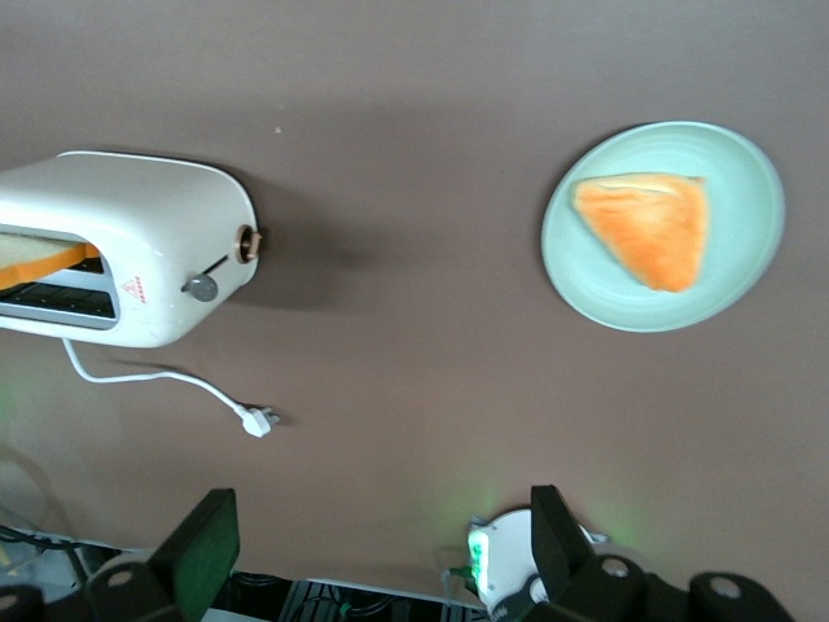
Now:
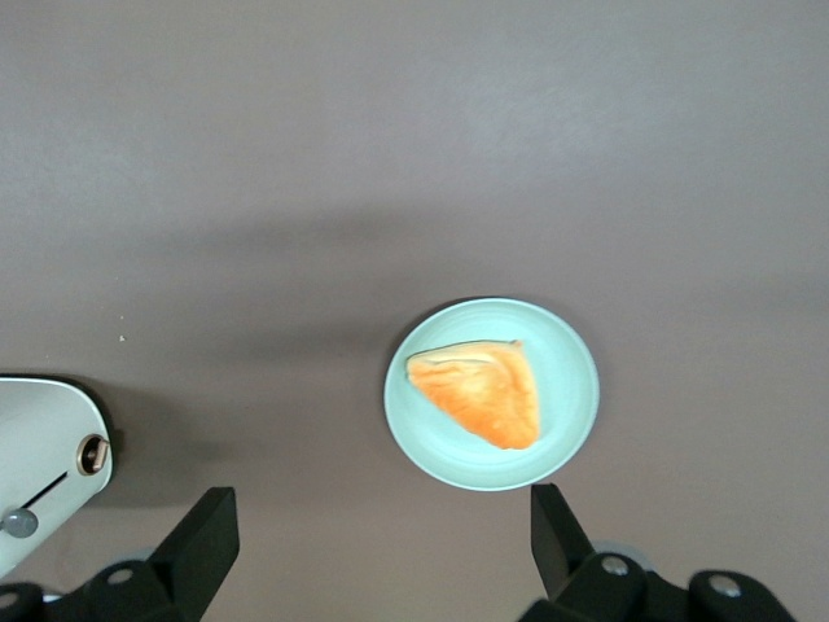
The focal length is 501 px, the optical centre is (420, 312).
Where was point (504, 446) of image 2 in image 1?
[657, 287]
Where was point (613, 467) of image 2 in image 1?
[756, 327]
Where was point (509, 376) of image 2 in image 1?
[688, 211]
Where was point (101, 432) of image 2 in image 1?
[252, 224]
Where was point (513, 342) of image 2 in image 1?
[694, 178]
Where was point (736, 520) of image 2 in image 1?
out of view
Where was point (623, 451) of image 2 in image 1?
[773, 312]
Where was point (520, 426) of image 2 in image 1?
[681, 268]
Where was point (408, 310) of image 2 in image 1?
[586, 129]
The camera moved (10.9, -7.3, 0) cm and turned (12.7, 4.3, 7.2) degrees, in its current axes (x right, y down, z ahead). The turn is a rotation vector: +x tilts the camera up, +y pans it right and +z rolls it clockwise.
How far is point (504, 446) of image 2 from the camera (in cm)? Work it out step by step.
In image 1: (657, 287)
Lens distortion: small
With the camera's turn undone = (657, 287) rotated by (-12.7, -4.3, -7.2) degrees = (616, 371)
Shift in x = 616 - 504 = 112 px
Pixels from centre = 616 - 420 = 196 px
Depth = (focal length * move right - pixels from centre * move ahead) / shift = (501 * 10.9 - 196 * 0) / 112 = (5460.9 - 0) / 112 = 5460.9 / 112 = 48.8 cm
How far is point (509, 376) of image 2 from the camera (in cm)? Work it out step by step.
In image 1: (688, 211)
Lens distortion: small
With the camera's turn undone = (688, 211) rotated by (-12.7, -4.3, -7.2) degrees = (628, 296)
Shift in x = 628 - 509 = 119 px
Pixels from centre = 628 - 420 = 208 px
Depth = (focal length * move right - pixels from centre * move ahead) / shift = (501 * 10.9 - 208 * 0) / 119 = (5460.9 - 0) / 119 = 5460.9 / 119 = 45.9 cm
